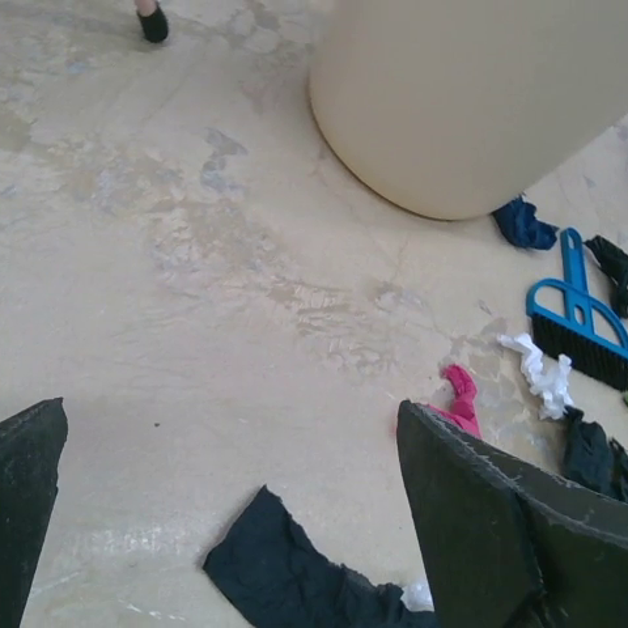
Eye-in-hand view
Question: Are my fingertips within 23 cm of the brush?
A) Yes
B) No
Answer: B

Question: How far to the side of the end effector does the white scrap at (547, 382) lie?
A) 21 cm left
B) 21 cm right
Answer: B

Question: What is the depth value of the white scrap at (547, 382)?
A) 19 cm
B) 39 cm
C) 80 cm
D) 162 cm
Answer: B

